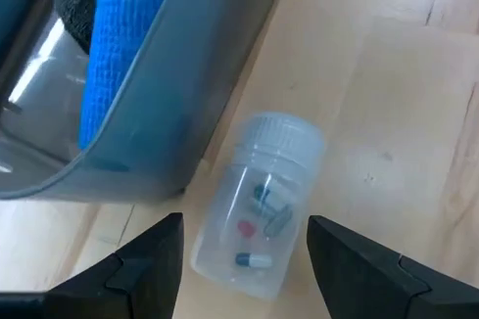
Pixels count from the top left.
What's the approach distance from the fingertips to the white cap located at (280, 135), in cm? 1.6
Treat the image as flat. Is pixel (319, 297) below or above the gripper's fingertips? below
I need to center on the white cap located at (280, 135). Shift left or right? right
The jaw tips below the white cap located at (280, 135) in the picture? yes
